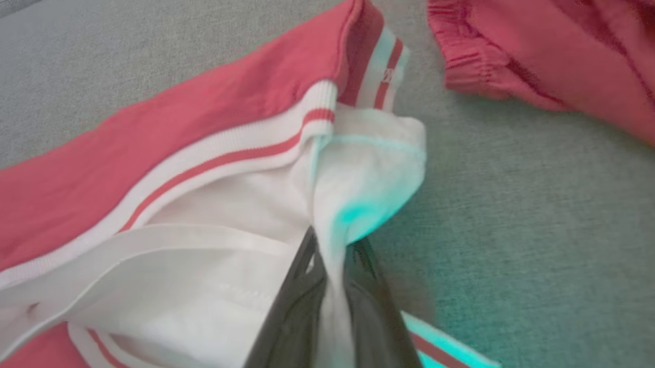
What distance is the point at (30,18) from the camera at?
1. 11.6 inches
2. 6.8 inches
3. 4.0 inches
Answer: 1
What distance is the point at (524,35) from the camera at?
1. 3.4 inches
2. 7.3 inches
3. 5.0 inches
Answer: 3
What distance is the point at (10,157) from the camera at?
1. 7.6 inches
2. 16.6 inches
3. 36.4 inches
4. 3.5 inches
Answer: 1
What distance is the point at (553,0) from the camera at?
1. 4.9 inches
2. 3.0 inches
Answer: 1
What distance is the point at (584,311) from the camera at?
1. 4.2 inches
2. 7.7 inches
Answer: 1
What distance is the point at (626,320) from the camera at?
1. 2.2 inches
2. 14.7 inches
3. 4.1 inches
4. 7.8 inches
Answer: 3
